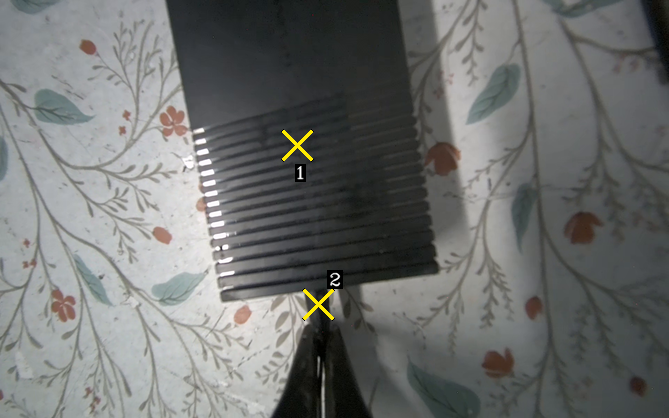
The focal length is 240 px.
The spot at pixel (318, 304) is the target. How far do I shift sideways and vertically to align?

Shift 0.000 m left and 0.019 m up.

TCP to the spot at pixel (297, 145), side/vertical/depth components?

Approximately 0.007 m left, 0.070 m up and 0.009 m forward.

